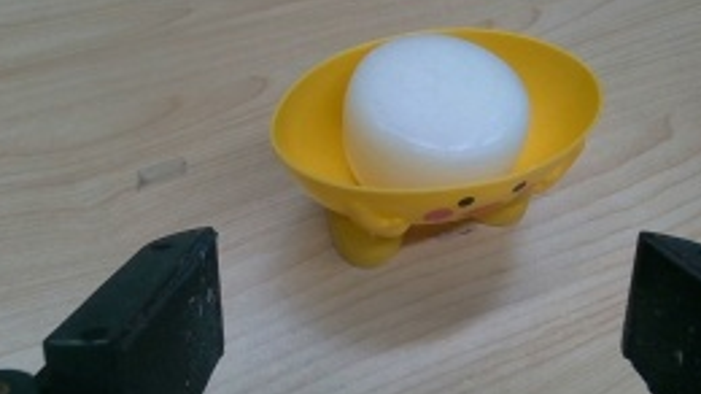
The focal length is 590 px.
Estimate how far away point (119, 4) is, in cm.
30.4
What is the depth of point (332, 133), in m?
0.222
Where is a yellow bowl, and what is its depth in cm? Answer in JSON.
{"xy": [373, 214], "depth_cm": 19.5}
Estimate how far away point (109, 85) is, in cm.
27.1
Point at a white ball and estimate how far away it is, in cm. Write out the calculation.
Pixel: (435, 103)
Edges: (343, 111), (527, 111)
Apparent size = 527 - 343 = 184 px
Physical size ~ 6.3 cm
Distance from the camera = focal length * physical size / apparent size = 590 * 6.3 / 184 = 20.2 cm
